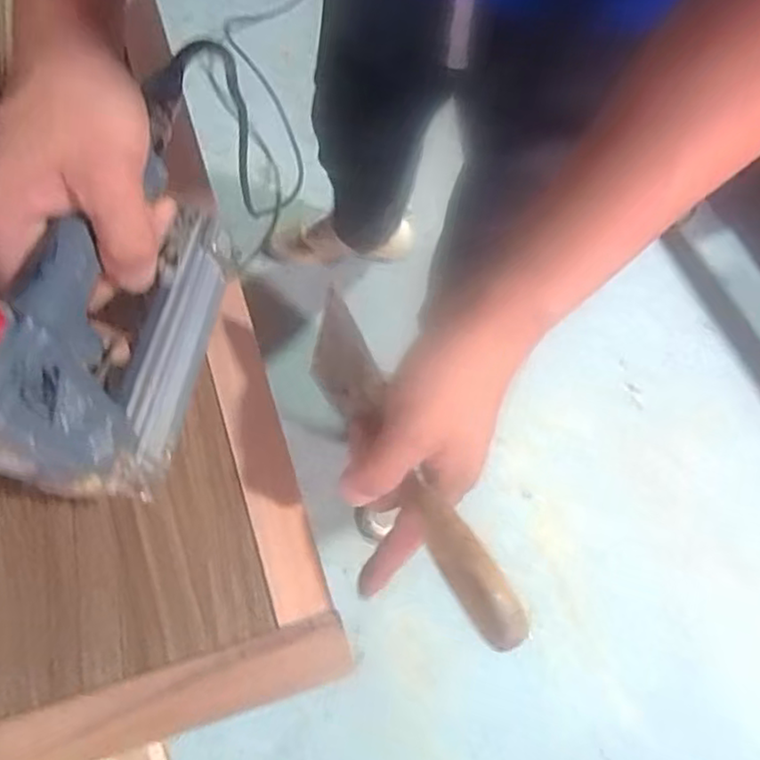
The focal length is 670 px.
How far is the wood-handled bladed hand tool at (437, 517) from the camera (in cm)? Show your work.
Edges: (320, 323), (512, 649)
Real size across the line of sight ≈ 20.6 cm
Size in pixels = √((512 − 320)² + (649 − 323)²) = 378 px
Distance = focal length × real size / size in pixels = 670 × 20.6 / 378 = 36.5 cm
